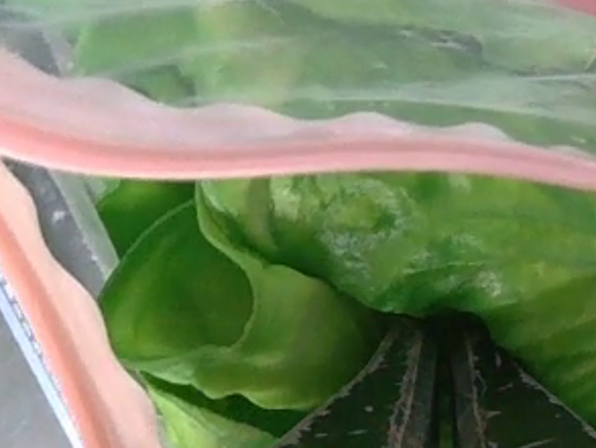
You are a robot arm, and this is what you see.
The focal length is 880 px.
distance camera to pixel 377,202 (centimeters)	11.2
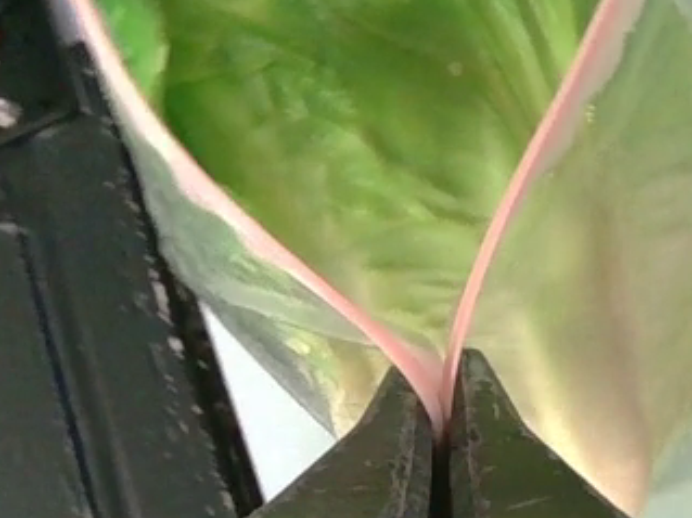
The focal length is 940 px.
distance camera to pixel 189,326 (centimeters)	45.0
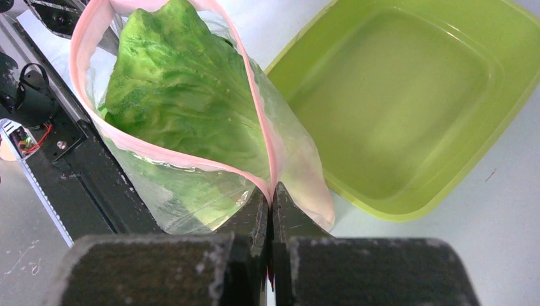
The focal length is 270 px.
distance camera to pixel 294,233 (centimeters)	7.9
